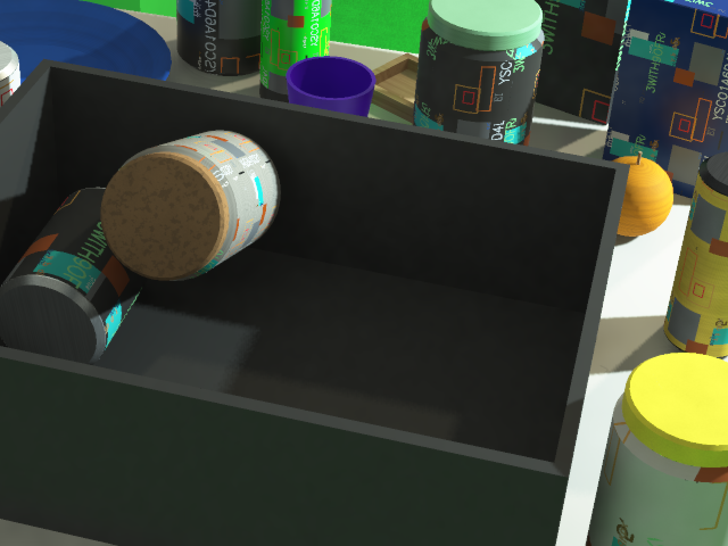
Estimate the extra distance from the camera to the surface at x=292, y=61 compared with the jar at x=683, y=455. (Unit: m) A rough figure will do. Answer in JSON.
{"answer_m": 0.47}

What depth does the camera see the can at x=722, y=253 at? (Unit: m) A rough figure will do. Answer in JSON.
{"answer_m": 0.97}

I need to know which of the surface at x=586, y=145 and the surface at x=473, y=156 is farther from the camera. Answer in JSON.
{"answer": "surface at x=586, y=145"}

